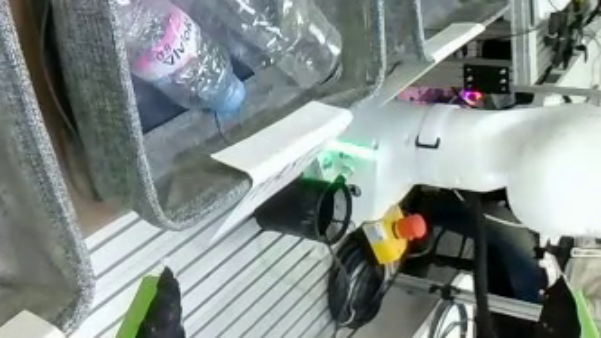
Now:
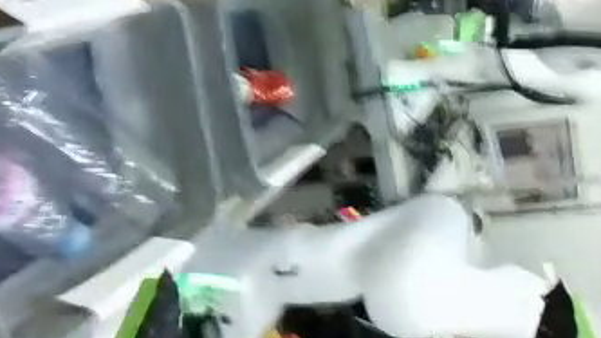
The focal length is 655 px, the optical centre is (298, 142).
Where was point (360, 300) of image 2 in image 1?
[498, 192]
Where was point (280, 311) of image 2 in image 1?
[409, 190]
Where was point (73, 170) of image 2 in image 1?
[238, 21]
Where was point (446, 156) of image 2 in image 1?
[582, 53]
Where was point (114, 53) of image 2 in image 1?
out of view
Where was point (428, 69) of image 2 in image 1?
out of view
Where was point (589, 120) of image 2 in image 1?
out of view
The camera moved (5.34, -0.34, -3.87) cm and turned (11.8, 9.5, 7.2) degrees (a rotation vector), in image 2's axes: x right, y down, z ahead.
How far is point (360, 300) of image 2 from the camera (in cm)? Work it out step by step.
Match in image 1: (498, 192)
Lens distortion: too large to triangulate
Estimated depth ≈ 81.4 cm
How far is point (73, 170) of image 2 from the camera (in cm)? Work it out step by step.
Match in image 1: (238, 21)
Lens distortion: too large to triangulate
Estimated depth ≈ 50.1 cm
